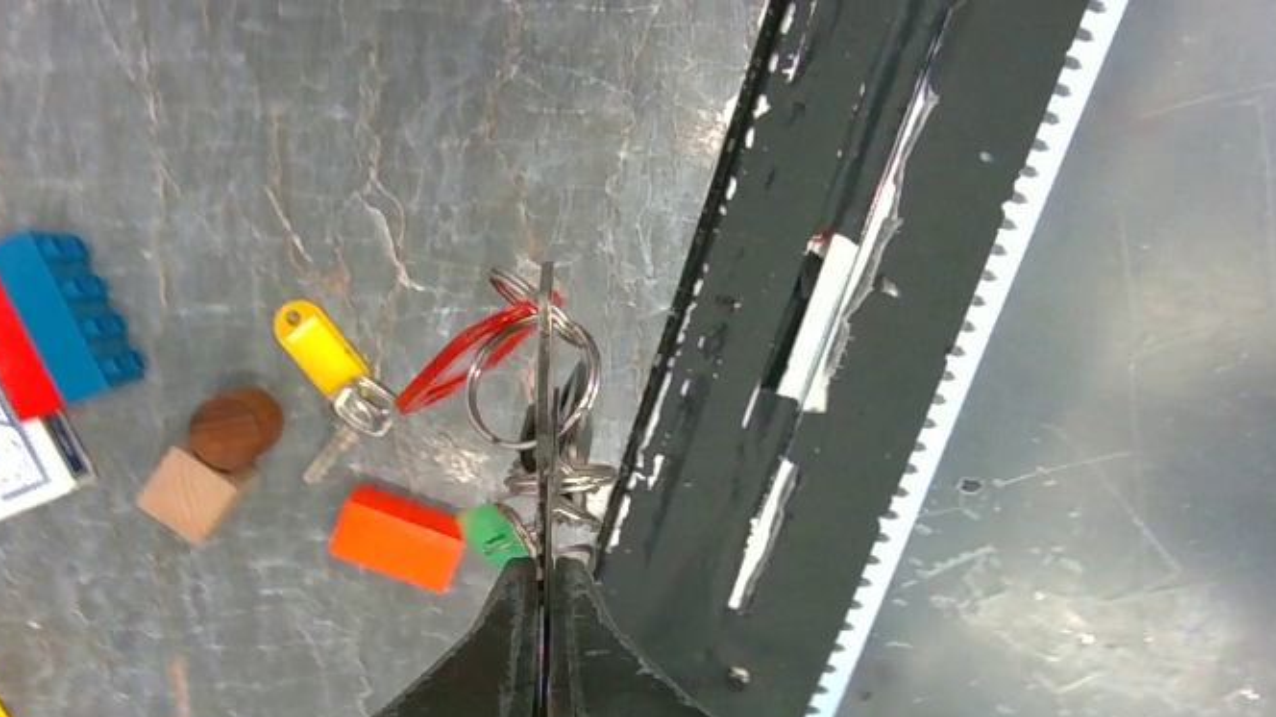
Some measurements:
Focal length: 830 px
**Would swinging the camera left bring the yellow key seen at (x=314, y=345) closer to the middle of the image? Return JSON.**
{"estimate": "yes"}

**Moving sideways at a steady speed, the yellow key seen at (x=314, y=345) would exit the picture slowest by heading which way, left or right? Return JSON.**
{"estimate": "right"}

